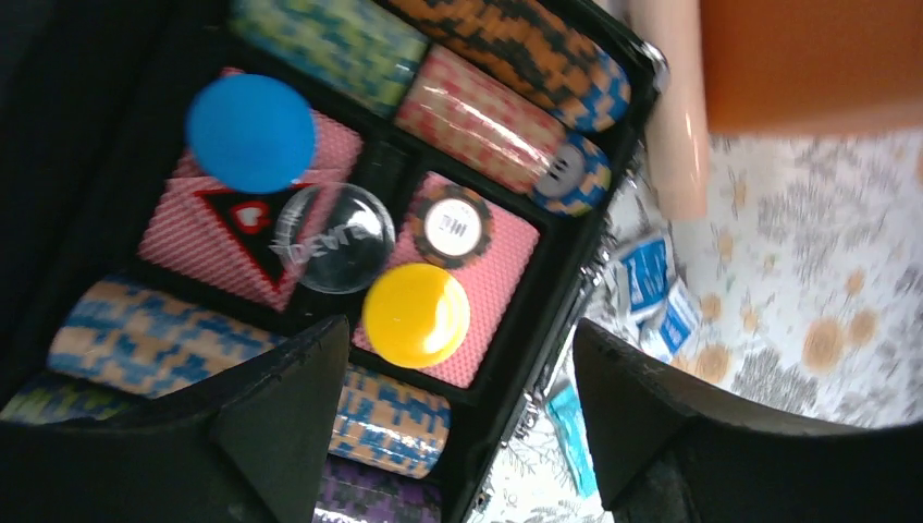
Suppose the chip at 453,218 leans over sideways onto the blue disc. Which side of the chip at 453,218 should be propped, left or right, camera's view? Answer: left
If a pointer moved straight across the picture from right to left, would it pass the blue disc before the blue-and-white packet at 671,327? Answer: no
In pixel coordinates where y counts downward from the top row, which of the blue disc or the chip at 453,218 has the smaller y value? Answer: the blue disc
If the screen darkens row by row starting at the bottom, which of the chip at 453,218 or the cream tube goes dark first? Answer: the chip
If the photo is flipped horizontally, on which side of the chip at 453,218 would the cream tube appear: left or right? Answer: left
